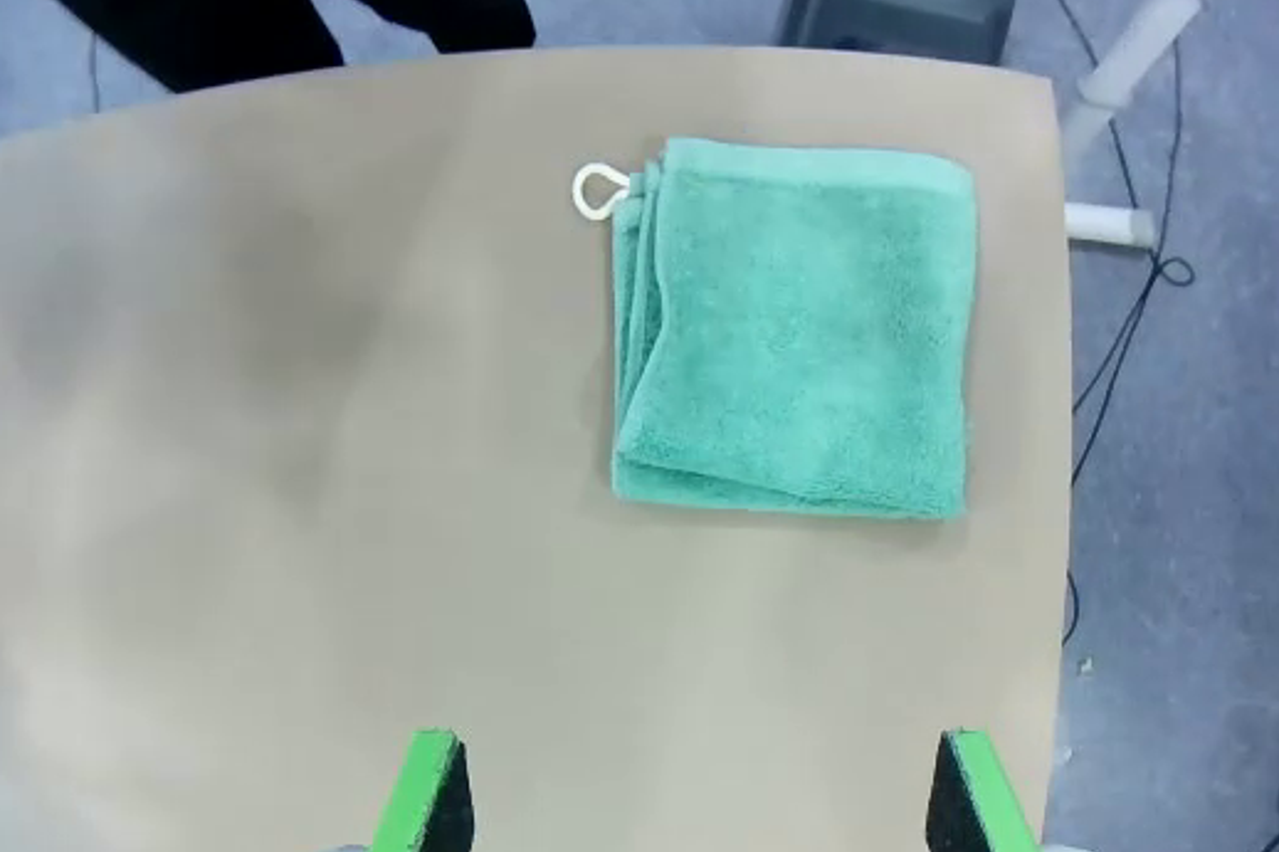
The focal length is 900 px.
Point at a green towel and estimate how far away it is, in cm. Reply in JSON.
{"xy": [793, 285], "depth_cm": 41.9}
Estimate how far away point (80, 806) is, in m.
0.471
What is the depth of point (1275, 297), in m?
1.265
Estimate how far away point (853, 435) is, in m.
0.413
